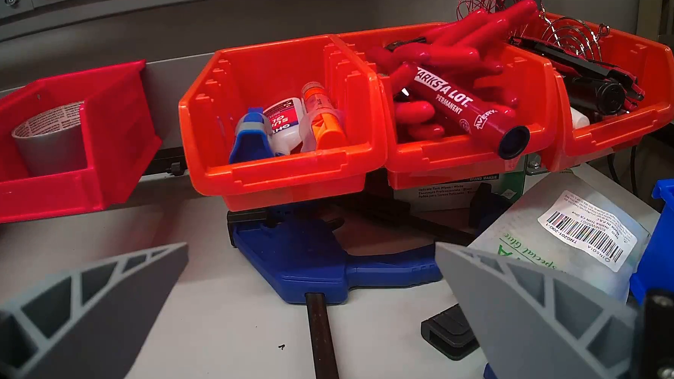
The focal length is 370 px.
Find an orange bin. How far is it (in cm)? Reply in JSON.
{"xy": [245, 78], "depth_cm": 31.9}
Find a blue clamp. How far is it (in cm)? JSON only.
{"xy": [299, 255], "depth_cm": 26.7}
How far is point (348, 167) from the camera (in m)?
0.19
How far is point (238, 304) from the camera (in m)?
0.26
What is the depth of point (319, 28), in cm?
46.0
